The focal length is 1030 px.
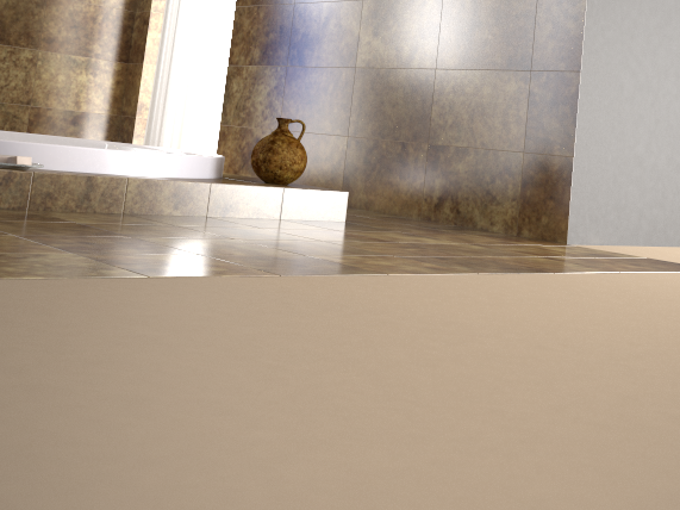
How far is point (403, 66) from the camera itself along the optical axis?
501cm

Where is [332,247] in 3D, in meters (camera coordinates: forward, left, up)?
(3.19, 0.02, 0.03)

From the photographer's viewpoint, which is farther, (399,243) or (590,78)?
(590,78)

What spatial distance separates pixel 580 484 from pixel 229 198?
2.94m

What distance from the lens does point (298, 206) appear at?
4.12 metres

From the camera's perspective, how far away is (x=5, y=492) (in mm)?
922

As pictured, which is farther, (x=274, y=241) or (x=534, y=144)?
(x=534, y=144)

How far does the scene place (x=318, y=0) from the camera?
5519mm

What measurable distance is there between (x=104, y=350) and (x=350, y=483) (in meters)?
0.57

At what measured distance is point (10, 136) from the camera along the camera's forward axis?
5.17 meters

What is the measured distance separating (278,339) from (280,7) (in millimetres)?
4384

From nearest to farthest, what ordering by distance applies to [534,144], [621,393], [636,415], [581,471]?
[581,471], [636,415], [621,393], [534,144]

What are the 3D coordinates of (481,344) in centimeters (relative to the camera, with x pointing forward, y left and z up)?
(179, -24, -15)

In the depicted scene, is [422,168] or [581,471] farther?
[422,168]

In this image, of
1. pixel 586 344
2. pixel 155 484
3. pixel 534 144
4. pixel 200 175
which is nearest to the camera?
pixel 155 484

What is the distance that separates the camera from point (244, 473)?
1.02m

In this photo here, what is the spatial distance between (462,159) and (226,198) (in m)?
1.28

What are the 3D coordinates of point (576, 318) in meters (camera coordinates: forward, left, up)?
(2.19, -0.49, -0.13)

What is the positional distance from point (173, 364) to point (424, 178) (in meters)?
3.54

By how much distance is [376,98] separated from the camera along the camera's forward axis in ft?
16.9

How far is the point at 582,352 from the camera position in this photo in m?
1.81

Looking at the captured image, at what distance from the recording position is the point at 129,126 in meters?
7.01

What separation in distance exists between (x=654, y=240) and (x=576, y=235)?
58cm
